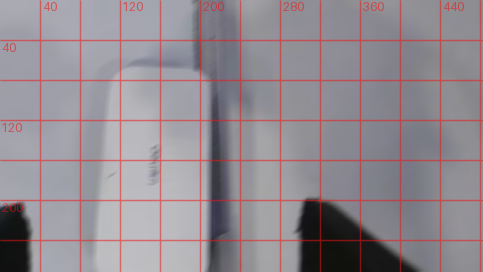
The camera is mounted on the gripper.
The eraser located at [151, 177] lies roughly 18 cm from the fingertips.
